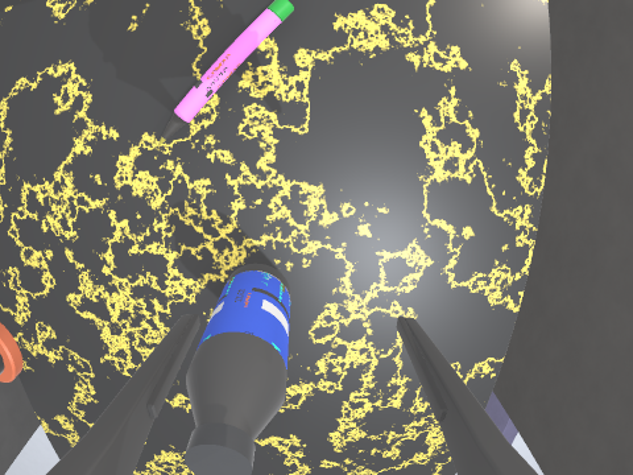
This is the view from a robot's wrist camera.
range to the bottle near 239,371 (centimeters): 16
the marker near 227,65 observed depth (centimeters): 23
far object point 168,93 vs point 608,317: point 608,317
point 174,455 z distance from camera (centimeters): 36
